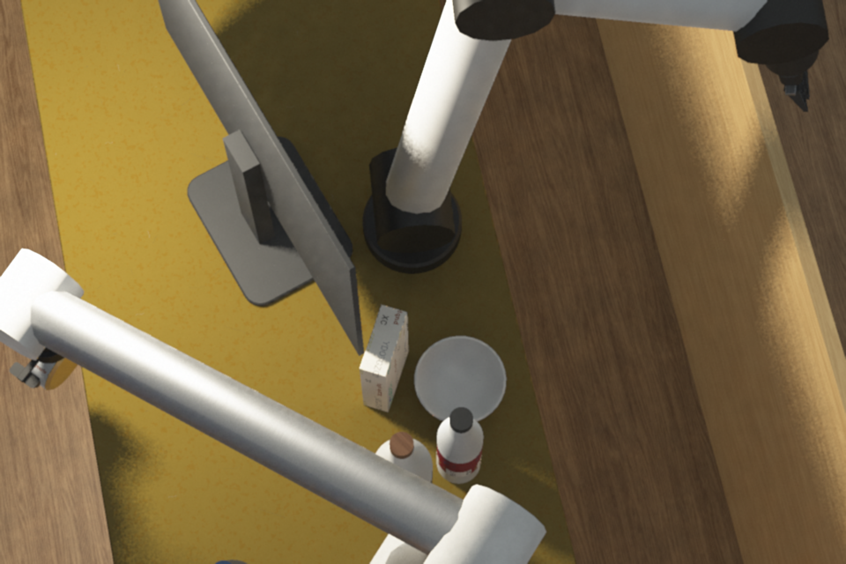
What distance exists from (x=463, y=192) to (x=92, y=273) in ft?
1.771

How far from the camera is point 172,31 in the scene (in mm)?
2683

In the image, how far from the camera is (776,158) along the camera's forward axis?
255.3cm

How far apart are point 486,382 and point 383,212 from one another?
0.279m

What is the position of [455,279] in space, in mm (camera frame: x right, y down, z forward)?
(45, -3, 2757)

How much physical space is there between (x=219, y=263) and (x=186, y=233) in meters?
0.067

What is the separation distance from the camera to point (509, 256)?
3.433m

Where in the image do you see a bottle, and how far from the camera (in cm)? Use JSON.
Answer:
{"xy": [459, 447], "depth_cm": 250.9}

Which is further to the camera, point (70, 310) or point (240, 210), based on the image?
point (240, 210)

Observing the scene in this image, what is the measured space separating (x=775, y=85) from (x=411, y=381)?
1.168m

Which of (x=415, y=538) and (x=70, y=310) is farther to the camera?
(x=70, y=310)

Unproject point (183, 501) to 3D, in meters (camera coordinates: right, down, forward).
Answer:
(-0.325, 0.299, 2.654)

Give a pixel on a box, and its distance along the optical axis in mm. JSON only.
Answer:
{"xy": [384, 358], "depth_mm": 2535}

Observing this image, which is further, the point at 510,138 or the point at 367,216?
the point at 510,138

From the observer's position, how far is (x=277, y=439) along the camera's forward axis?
6.891 feet

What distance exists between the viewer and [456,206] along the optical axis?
2756mm

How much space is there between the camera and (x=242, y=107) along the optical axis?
2.400m

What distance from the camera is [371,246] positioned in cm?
274.0

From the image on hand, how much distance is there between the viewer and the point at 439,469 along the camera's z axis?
104.39 inches
